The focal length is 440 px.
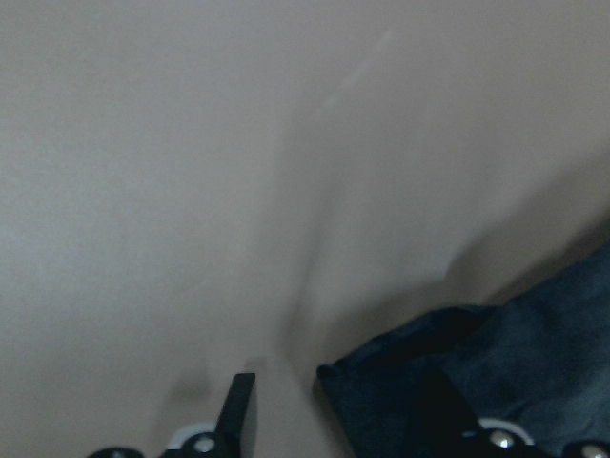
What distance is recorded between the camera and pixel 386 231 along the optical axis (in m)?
0.194

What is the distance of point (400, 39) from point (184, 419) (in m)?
0.183

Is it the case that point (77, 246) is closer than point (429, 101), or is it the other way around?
point (77, 246)

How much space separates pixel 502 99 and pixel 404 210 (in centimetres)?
7.2

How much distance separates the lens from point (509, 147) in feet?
0.681

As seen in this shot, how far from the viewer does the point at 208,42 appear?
17.3 cm

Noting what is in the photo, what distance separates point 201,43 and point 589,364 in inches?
7.95

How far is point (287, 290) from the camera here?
18.5 cm

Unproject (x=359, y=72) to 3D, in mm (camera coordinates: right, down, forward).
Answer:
(23, -68, 189)

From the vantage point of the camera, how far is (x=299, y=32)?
7.17 inches

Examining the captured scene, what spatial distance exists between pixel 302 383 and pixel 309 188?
8.3 centimetres

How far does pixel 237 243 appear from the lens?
7.04 inches

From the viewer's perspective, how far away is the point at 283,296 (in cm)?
18.5

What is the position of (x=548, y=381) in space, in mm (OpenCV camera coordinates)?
(101, 62, 184)

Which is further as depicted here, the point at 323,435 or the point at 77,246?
the point at 323,435

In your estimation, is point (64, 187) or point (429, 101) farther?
point (429, 101)

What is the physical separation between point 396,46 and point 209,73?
3.22 inches

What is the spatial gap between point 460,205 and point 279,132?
89 mm

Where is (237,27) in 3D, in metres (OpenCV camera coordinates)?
(-0.027, -0.081, 0.176)

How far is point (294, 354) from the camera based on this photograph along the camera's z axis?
187 mm

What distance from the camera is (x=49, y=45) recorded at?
158mm
